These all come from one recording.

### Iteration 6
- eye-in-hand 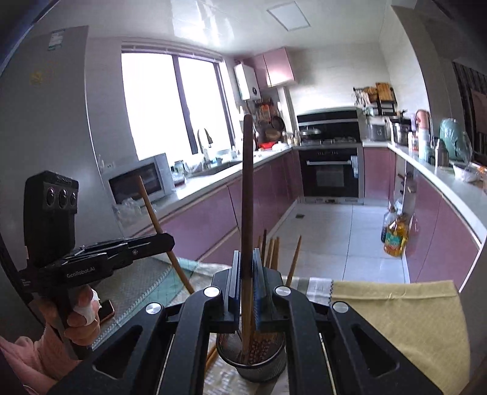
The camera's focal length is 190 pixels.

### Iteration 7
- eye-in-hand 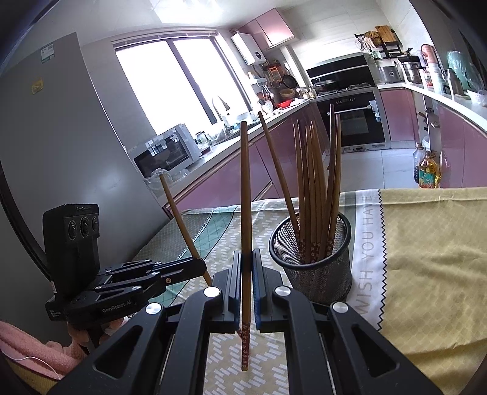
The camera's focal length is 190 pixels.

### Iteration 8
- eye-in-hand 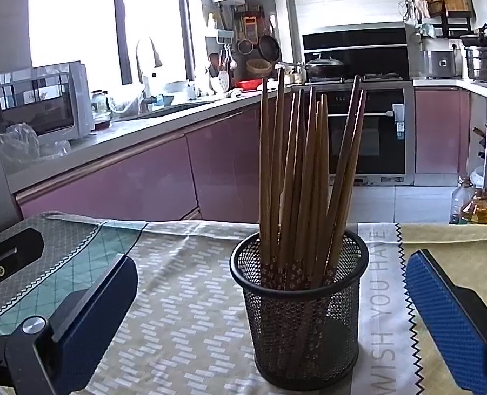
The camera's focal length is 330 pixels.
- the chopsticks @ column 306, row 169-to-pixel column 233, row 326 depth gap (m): 0.04
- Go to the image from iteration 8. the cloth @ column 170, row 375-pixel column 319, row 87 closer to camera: cloth @ column 170, row 375
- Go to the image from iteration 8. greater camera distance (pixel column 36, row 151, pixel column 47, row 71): pixel column 47, row 71
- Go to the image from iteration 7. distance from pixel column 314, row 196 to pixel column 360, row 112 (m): 2.24
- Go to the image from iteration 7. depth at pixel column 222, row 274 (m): 0.10
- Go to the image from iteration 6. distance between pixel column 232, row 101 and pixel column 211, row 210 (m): 1.78
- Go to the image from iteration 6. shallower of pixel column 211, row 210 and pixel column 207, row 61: pixel column 211, row 210
